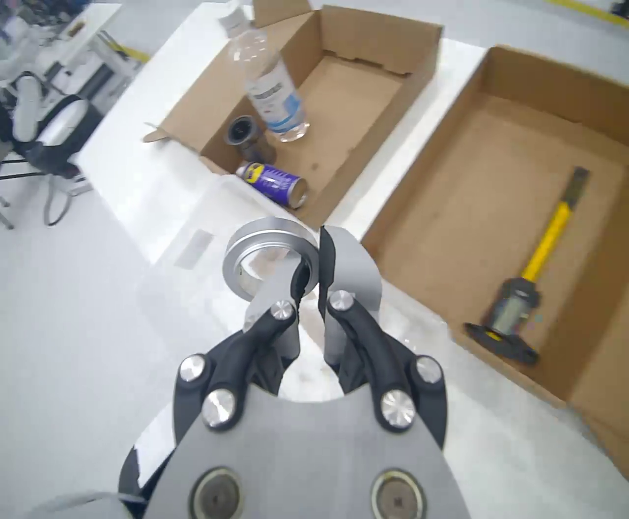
Check which of pixel (171, 303) and pixel (156, 397) is farther from the camera.
Pixel (156, 397).

Let me check the distance from pixel (528, 184) to pixel (433, 380). Report lengths in cm.
About 31.6 centimeters.

Say which is nearer to the lens: pixel (433, 380) or pixel (66, 344).
Pixel (433, 380).

